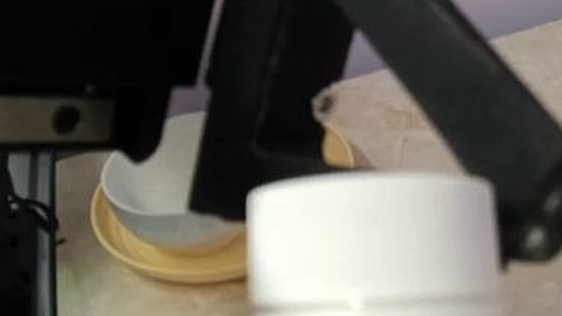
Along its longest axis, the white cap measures 0.03 m.
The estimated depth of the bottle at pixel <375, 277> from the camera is 0.07 m.
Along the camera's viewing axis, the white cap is 0.07 m out.
